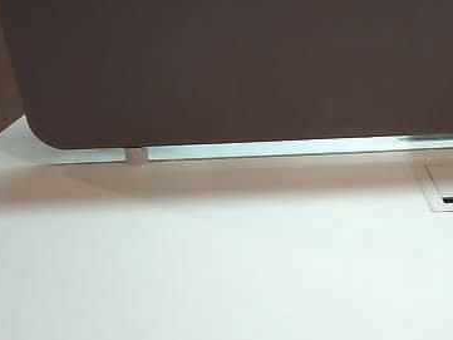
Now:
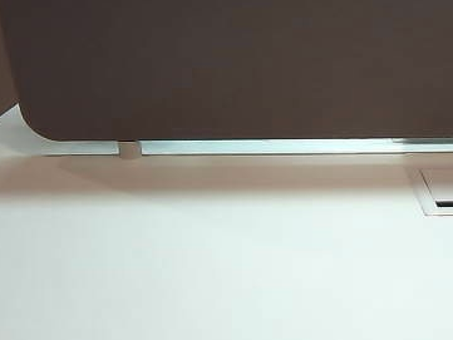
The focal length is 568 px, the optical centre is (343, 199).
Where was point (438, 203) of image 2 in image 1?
[445, 199]
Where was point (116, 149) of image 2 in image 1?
[123, 156]
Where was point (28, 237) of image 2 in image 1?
[37, 246]
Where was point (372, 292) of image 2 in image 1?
[380, 291]
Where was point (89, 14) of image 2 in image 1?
[91, 22]
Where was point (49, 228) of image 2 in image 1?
[58, 236]
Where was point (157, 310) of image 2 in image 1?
[167, 314]
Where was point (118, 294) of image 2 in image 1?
[128, 299]
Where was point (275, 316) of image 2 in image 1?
[284, 317]
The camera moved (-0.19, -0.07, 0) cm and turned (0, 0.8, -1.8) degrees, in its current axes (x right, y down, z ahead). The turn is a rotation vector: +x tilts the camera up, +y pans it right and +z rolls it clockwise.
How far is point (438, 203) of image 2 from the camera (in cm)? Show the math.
In image 1: (445, 199)
Lens distortion: small
Corrected for the turn = (445, 199) rotated by (0, -0.8, 1.8) degrees = (437, 202)
Parallax in x = 437 − 438 = -1 px, too small to triangulate
Estimated depth ≈ 54.9 cm
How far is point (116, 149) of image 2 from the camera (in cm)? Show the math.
In image 1: (123, 156)
Lens distortion: small
Corrected for the turn = (123, 156) rotated by (0, -0.8, 1.8) degrees = (115, 149)
Parallax in x = 115 − 116 = -1 px, too small to triangulate
Estimated depth ≈ 65.0 cm
